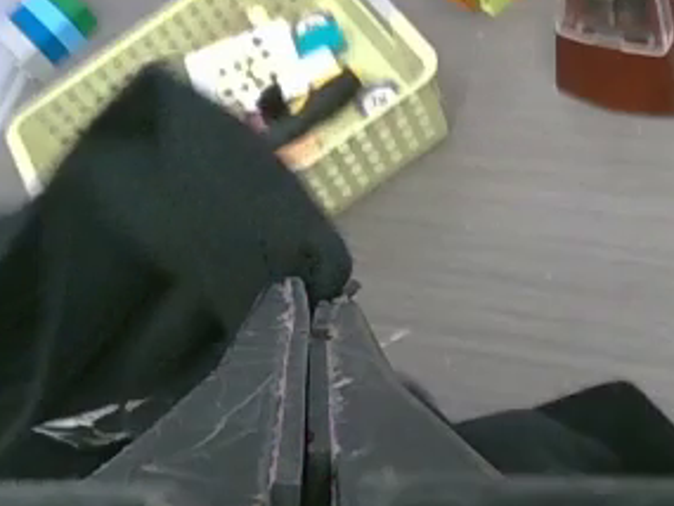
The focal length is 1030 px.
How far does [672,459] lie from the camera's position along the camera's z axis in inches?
23.23

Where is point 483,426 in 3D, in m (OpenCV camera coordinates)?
(0.088, 0.104, 0.624)

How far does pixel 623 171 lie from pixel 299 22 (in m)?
0.301

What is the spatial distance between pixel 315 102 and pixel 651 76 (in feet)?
0.823

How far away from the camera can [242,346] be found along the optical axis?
0.117m

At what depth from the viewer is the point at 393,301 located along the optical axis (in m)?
0.715

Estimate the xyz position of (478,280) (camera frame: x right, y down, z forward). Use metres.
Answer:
(0.096, 0.018, 0.701)

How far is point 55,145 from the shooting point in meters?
0.823

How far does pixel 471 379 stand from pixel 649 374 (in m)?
0.111

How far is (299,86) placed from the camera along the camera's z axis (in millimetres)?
803

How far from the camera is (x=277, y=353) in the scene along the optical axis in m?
0.113

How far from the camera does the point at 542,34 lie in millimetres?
774

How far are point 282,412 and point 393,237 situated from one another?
2.112ft

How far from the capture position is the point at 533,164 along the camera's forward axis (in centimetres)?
72.7

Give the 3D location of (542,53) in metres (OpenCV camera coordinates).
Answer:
(0.155, -0.152, 0.767)

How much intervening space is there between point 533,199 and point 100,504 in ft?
2.286

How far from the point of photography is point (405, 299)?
713mm
